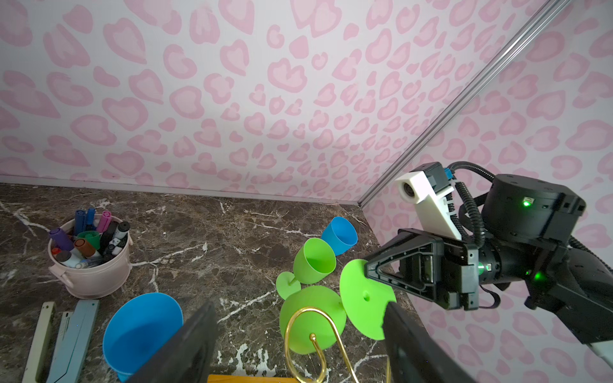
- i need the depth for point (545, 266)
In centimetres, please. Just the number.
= 23.0
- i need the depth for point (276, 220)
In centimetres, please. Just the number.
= 70.0
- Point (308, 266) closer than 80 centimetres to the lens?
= Yes.
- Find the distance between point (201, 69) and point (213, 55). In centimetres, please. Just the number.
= 3.6
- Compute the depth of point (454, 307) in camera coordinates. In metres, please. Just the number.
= 0.219
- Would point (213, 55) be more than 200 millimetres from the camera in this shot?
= Yes.
